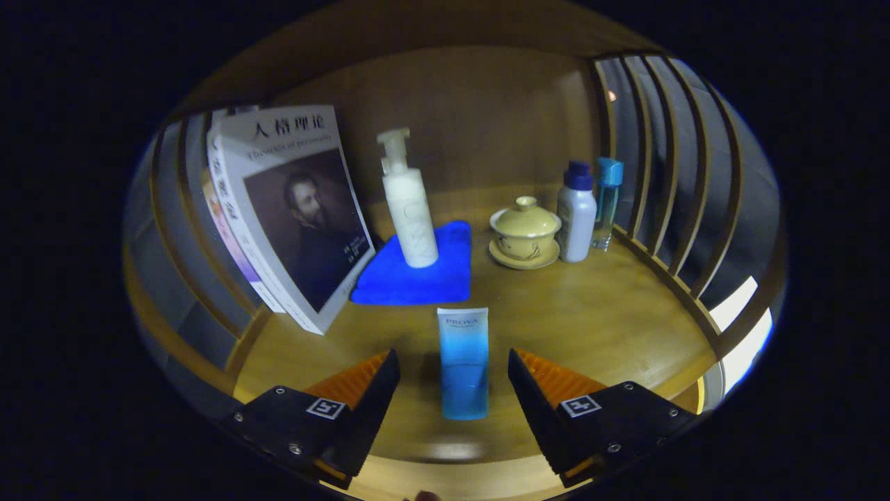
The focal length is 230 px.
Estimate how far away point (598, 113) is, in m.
0.221
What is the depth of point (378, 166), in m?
0.288
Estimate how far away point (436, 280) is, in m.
0.237
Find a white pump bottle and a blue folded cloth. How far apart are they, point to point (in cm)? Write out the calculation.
White pump bottle: pixel (409, 208), depth: about 22.4 cm
Blue folded cloth: pixel (417, 274), depth: about 24.8 cm
Gap across the image: about 7.9 cm
Depth gap = 24.8 - 22.4 = 2.4 cm
Distance = sqrt(gap across the image^2 + depth gap^2) = sqrt(7.9^2 + 2.4^2) = 8.3 cm
